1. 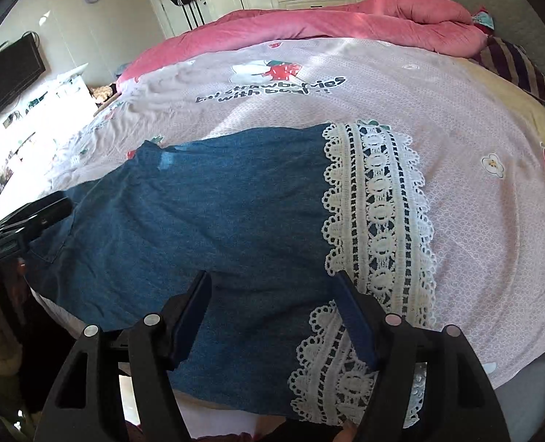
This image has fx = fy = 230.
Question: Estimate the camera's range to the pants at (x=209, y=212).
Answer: About 15.4 centimetres.

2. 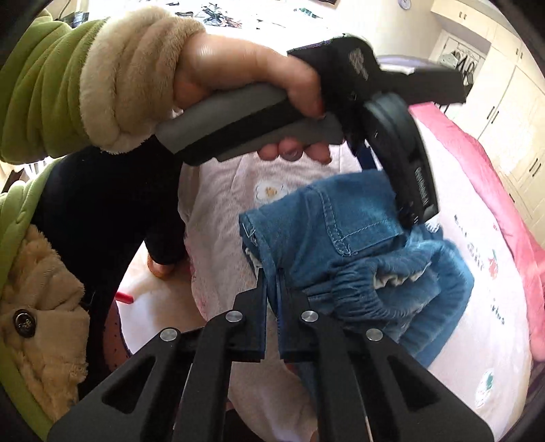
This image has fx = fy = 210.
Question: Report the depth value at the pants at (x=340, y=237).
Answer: About 13.7 centimetres.

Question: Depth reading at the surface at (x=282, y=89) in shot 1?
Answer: About 29.4 centimetres.

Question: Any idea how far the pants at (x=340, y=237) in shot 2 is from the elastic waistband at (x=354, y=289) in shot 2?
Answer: About 3.7 centimetres.

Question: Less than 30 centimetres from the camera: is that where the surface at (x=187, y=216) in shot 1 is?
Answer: Yes.

